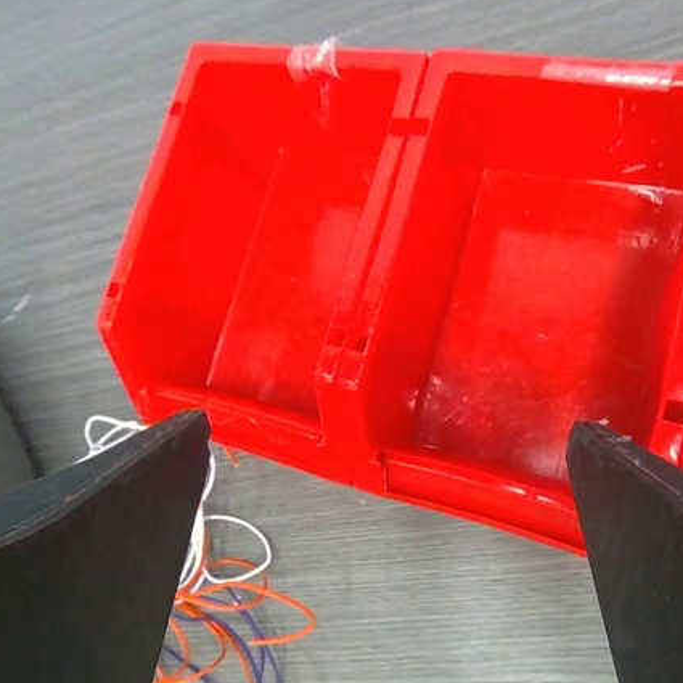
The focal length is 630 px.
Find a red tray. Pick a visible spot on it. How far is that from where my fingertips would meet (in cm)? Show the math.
Where the fingertips would meet: at (384, 440), depth: about 14.9 cm
Red tray: at (410, 264), depth: about 25.4 cm
Ahead = object depth - fingertip depth = 25.4 - 14.9 = 10.5 cm
Right of the fingertips: about 0.9 cm
Down from the fingertips: about -5.8 cm
Straight-line distance = sqrt(ahead^2 + right^2 + down^2) = sqrt(10.5^2 + 0.9^2 + (-5.8)^2) = 12.0 cm
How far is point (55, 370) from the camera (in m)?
0.378
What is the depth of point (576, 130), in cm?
26.1
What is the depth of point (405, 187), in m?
0.244
